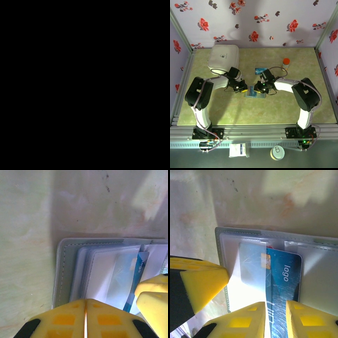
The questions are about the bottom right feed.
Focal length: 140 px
**Question:** Is the blue card @ 286,271 within 4.8 centimeters of the gripper's line of approach? (Y/N)
**Answer:** Y.

